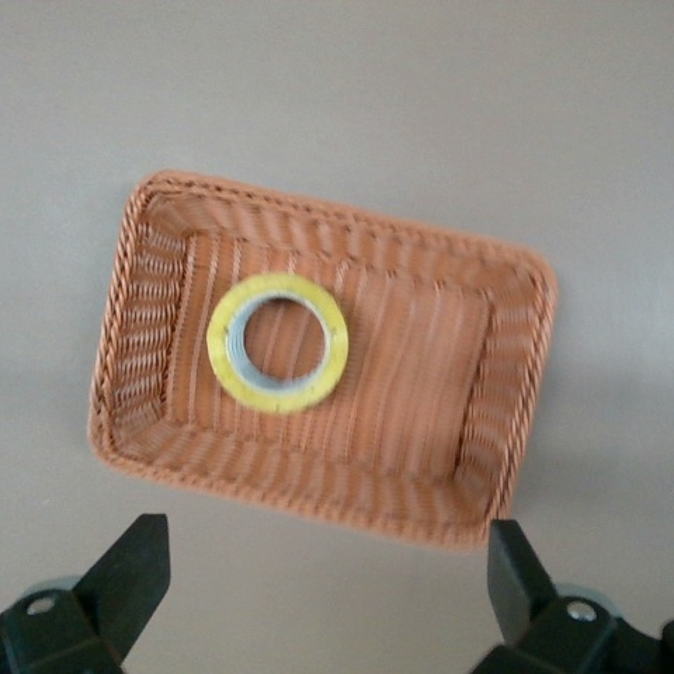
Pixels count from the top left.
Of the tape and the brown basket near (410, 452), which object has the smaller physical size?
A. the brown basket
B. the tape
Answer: B. the tape
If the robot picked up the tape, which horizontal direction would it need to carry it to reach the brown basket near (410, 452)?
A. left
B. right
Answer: B. right
